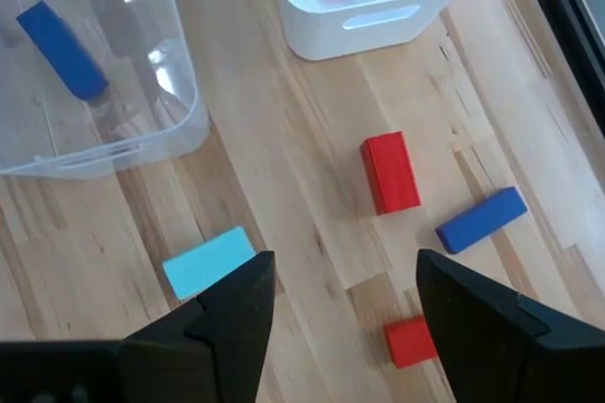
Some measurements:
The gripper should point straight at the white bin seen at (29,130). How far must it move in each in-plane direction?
23.9 centimeters left, 1.0 centimeters up
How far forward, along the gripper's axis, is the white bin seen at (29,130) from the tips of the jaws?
19.0 centimeters
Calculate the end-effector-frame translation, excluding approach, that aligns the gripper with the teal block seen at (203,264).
9.2 centimeters left, 7.7 centimeters down
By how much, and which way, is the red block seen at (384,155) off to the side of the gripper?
4.1 centimeters right
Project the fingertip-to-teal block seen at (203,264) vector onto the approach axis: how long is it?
13.2 centimeters
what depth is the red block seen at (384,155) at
28.0 centimeters
